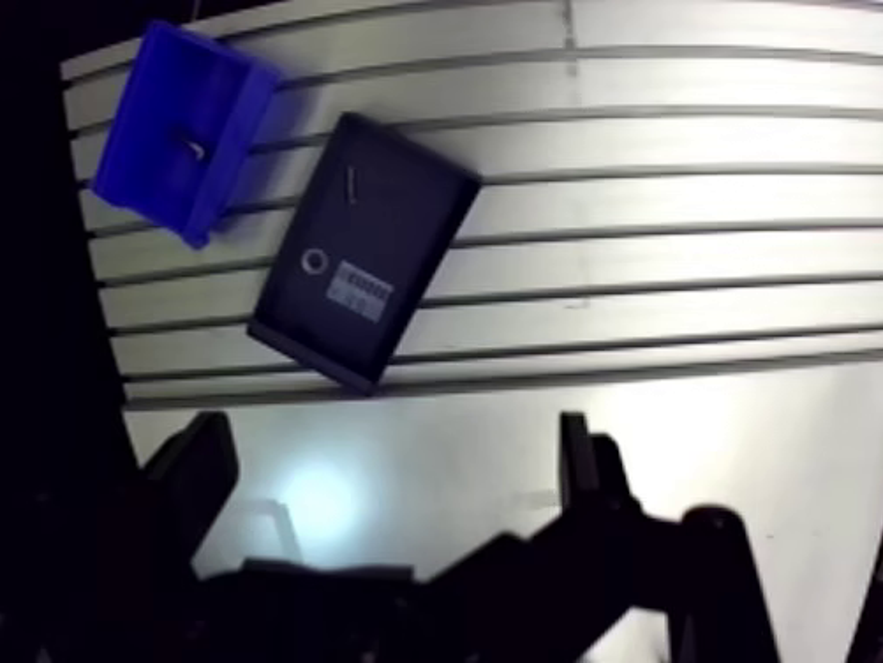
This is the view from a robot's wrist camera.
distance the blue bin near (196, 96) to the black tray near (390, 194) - 19.8cm.
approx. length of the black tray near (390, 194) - 20.6cm.
